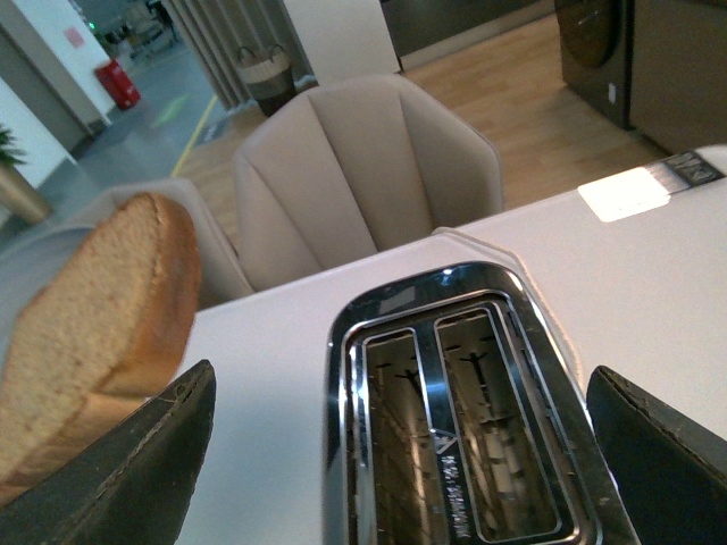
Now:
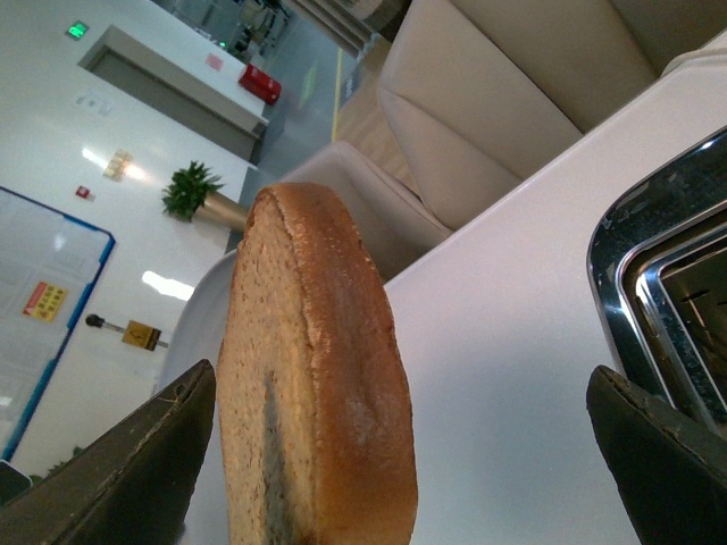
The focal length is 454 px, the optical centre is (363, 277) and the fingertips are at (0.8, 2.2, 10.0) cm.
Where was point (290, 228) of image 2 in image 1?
[161, 219]
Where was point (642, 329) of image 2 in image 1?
[345, 377]
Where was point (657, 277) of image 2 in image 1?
[363, 344]
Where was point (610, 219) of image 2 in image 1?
[352, 304]
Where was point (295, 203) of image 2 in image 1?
[166, 207]
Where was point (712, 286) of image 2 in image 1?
[393, 362]
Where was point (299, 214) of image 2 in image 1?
[168, 214]
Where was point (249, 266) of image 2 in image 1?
[109, 235]
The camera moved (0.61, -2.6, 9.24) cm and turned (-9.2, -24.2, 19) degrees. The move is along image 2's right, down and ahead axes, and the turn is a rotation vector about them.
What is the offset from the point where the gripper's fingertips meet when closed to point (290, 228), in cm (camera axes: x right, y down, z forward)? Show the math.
Same point in image 1: (161, 219)
Lens distortion: small
Without the rotation = (161, 219) rotated by (9.2, 24.2, -19) degrees = (341, 187)
Parallax in x = 341 − 290 = 51 px
Pixels from centre = 341 − 363 = -22 px
Depth = (focal length × move right − pixels from centre × move ahead) / parallax = (454 × 0.61 − (-22) × 9.24) / 51 = (276.94 − (-203.28)) / 51 = 480.22 / 51 = 9.4 cm
Right of the camera = (x − centre x) × depth / focal length = (290 − 363) × 9.4 / 454 = -1.5 cm
Down from the camera = (y − centre y) × depth / focal length = (228 − 277) × 9.4 / 454 = -1.0 cm
Offset = (right, down, depth) − fingertips = (-1.5, -1.0, 9.4) − (0.8, 2.2, 10.0) = (-2.3, -3.2, -0.6) cm
Between the fingers? no
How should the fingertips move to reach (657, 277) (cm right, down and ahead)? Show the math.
Same point in image 1: (363, 344)
Lens distortion: small
Without the rotation = (363, 344) rotated by (9.2, 24.2, -19) degrees = (575, 236)
Parallax in x = 575 − 657 = -82 px
Pixels from centre = 575 − 363 = 212 px
Depth = (focal length × move right − pixels from centre × move ahead) / parallax = (454 × 0.61 − 212 × 9.24) / (-82) = (276.94 − 1958.88) / (-82) = -1681.94 / (-82) = 20.5 cm
Right of the camera = (x − centre x) × depth / focal length = (657 − 363) × 20.5 / 454 = 13.3 cm
Down from the camera = (y − centre y) × depth / focal length = (277 − 277) × 20.5 / 454 = 0.0 cm
Offset = (right, down, depth) − fingertips = (13.3, 0.0, 20.5) − (0.8, 2.2, 10.0) = (12.5, -2.2, 10.5) cm
Between the fingers? no
